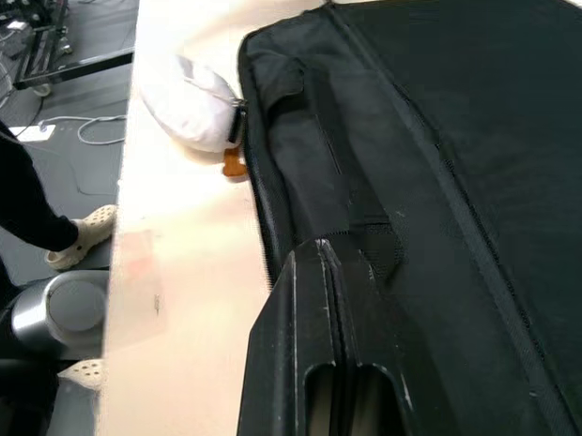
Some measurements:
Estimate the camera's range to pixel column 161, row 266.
22.4 centimetres.
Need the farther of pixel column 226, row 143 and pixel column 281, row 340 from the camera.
Pixel column 226, row 143.
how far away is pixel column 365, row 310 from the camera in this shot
6.6 centimetres.
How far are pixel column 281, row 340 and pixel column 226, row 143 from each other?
21.4 centimetres.
